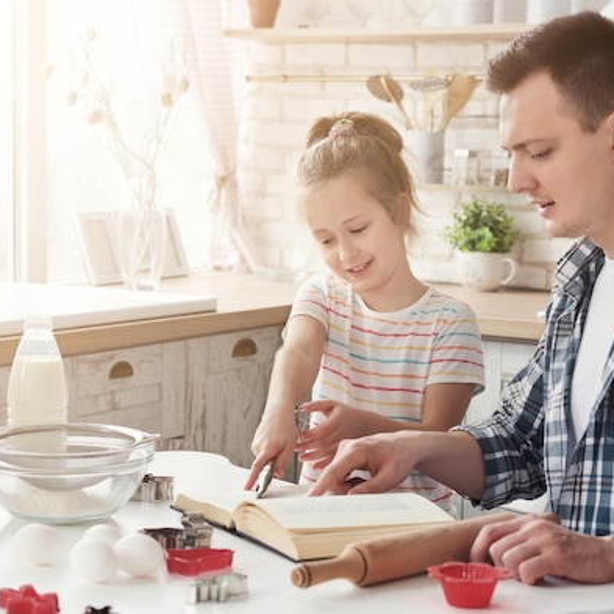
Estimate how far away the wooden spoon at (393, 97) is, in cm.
404.7
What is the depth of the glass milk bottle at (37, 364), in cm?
191.5
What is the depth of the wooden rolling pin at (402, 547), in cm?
139.5
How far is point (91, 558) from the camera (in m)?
1.393
